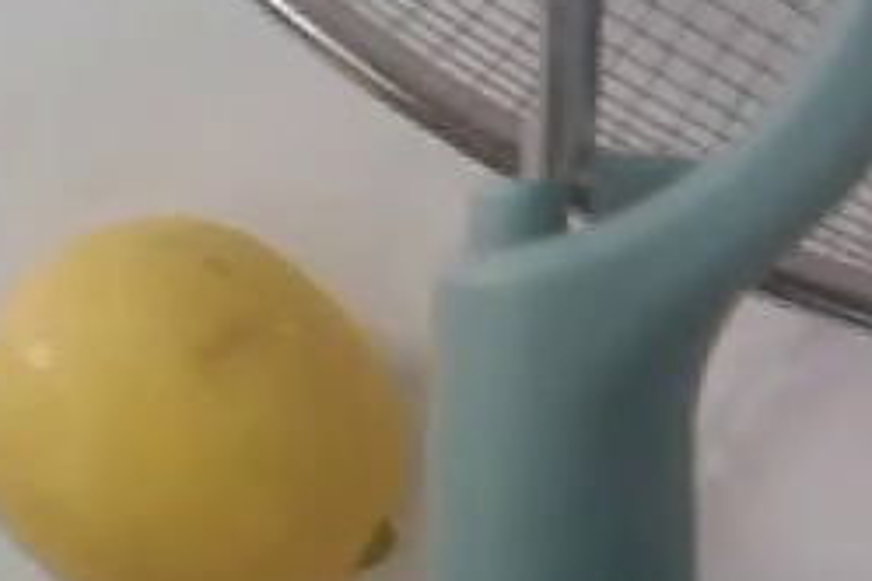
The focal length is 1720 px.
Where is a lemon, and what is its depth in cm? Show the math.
Pixel: (176, 404)
Endpoints: (48, 568), (325, 290)
Size in the image = sqrt((325 - 48)^2 + (568 - 290)^2) = 392 px
Physical size ≈ 5.7 cm
Depth = focal length * physical size / size in the image = 1720 * 5.7 / 392 = 25.0 cm
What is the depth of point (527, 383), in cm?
10.7
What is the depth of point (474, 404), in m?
0.11
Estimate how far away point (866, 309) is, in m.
0.21
